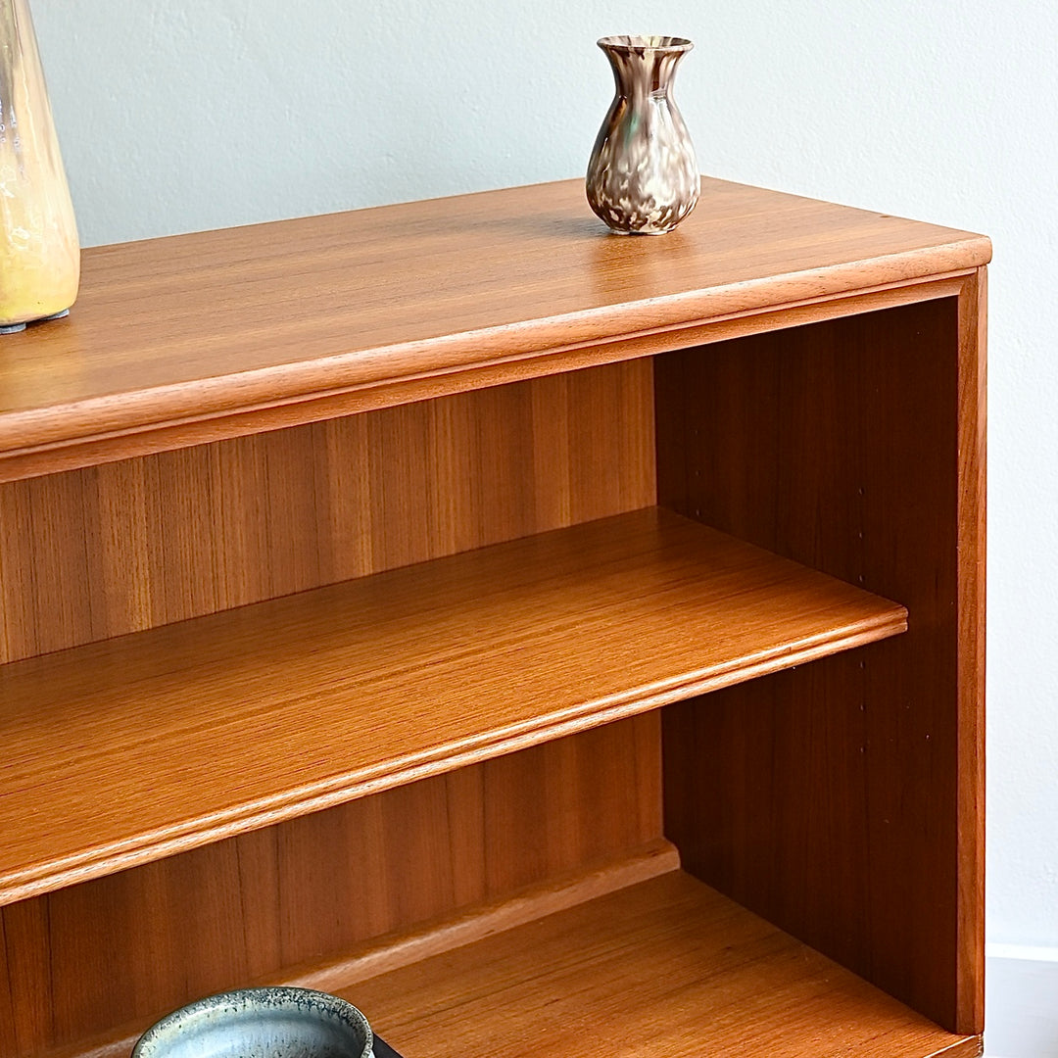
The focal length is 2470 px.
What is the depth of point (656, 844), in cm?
223.3
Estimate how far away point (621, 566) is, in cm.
197.8
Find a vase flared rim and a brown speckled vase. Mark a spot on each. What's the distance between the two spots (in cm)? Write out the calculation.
Vase flared rim: at (644, 43), depth ≈ 187.5 cm
Brown speckled vase: at (643, 142), depth ≈ 179.8 cm
Difference across the image ≈ 8.7 cm
Depth difference = 187.5 − 179.8 = 7.7 cm
Straight-line distance = √(difference across the image² + depth difference²) = √(8.7² + 7.7²) = 11.6 cm
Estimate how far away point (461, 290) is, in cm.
169.8
